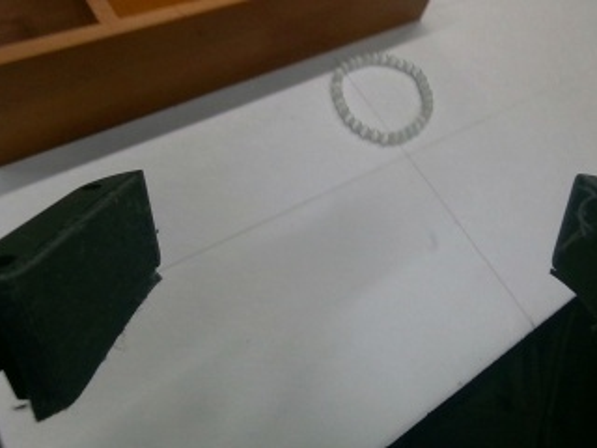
In terms of distance from the camera, does the surface at (x=293, y=96) exceed the surface at (x=422, y=350)?
a) Yes
b) No
a
how far away is the surface at (x=278, y=383) from the camera in this shot
a) 160 mm
b) 95 mm
a
Please tell me the depth of the surface at (x=191, y=64) as seen from the camera.
a) 193 mm
b) 61 mm
c) 89 mm
d) 131 mm
a
What's the camera depth reading for the surface at (x=454, y=398)?
a) 170 mm
b) 91 mm
c) 48 mm
a
Find the real distance, not the image one, between the surface at (x=191, y=64) and the surface at (x=293, y=96).
a) 57 mm
b) 110 mm
c) 418 mm
d) 215 mm
a
Which one's nearer, the surface at (x=295, y=275) or the surface at (x=92, y=413)?
a) the surface at (x=295, y=275)
b) the surface at (x=92, y=413)
b
